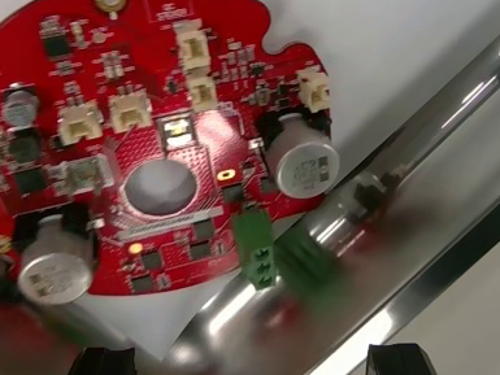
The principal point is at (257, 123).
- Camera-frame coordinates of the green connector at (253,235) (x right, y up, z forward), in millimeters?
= (-1, -29, 133)
